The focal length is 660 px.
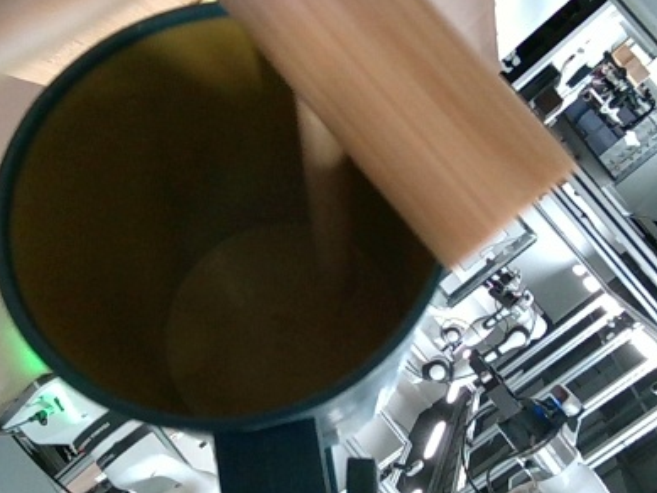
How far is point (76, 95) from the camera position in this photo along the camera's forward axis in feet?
0.413

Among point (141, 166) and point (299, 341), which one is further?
point (299, 341)

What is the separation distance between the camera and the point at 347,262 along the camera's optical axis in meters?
0.180

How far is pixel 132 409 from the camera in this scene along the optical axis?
106mm

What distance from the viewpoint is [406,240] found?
6.06 inches

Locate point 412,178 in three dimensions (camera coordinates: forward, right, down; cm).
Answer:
(10.0, 1.3, -1.0)

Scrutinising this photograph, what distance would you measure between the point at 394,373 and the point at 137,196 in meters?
0.075

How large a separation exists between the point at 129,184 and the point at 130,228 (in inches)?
0.51

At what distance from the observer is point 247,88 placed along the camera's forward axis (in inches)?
5.70

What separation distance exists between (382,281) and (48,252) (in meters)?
0.090

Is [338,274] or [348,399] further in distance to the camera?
[338,274]

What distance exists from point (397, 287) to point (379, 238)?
0.017m

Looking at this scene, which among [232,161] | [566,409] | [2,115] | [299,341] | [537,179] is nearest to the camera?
[537,179]

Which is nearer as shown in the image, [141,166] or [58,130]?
[58,130]

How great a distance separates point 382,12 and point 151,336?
11.6 cm

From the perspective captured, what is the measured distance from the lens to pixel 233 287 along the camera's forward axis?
19.6cm

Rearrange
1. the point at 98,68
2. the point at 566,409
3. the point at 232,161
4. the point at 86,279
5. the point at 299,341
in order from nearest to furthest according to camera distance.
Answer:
the point at 98,68 < the point at 86,279 < the point at 232,161 < the point at 299,341 < the point at 566,409

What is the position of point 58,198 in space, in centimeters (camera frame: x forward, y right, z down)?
(13.2, -5.4, -1.0)

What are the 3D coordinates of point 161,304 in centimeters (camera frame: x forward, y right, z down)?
(18.5, -4.7, 1.6)

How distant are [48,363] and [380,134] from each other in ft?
0.220

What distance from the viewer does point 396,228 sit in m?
0.157

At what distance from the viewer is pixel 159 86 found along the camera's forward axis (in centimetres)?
13.8

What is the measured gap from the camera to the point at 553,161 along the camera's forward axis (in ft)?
0.311
